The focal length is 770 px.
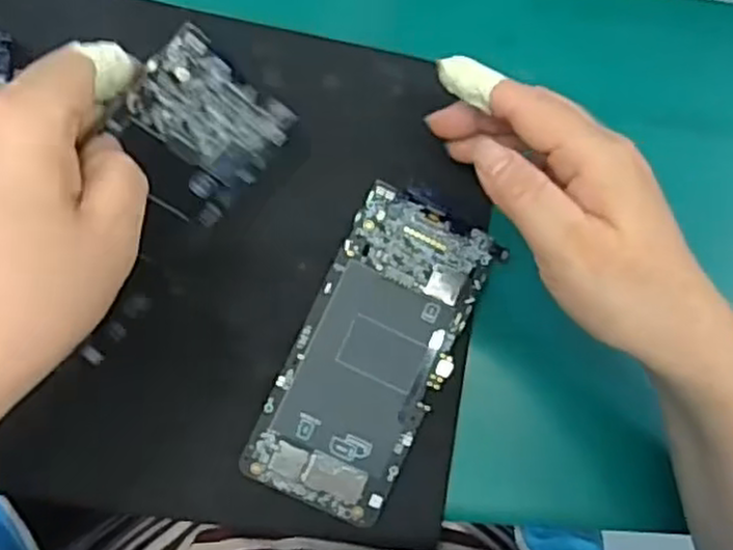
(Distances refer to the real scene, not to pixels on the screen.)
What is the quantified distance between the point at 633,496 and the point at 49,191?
13.23 inches

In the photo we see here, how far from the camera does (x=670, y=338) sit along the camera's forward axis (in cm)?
29.0

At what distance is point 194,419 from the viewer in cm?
37.2

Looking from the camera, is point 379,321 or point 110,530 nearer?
point 379,321

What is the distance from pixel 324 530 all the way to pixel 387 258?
0.445 ft

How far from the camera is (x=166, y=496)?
36.3 centimetres

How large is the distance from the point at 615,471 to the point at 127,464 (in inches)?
10.26

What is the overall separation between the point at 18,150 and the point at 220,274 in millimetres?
154

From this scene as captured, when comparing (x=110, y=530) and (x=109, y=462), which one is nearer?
(x=109, y=462)

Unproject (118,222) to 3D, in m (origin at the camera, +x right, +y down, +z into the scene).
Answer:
(-0.083, -0.018, 0.258)

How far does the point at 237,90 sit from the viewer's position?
1.038 feet

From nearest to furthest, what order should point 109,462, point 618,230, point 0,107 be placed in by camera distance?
point 0,107
point 618,230
point 109,462

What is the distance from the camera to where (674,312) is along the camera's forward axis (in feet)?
0.943

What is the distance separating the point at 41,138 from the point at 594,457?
339 millimetres

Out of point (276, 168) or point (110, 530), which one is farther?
point (110, 530)

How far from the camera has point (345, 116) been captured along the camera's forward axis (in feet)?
1.300

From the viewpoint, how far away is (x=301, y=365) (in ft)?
1.230

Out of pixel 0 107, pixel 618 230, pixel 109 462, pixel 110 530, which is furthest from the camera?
pixel 110 530

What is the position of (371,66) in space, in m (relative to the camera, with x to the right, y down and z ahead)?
(0.002, -0.109, 0.401)

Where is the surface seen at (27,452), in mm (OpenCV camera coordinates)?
(-153, 80, 346)

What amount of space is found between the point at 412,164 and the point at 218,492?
19.3cm

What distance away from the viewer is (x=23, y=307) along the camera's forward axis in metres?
0.236

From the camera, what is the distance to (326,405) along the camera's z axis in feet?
1.232
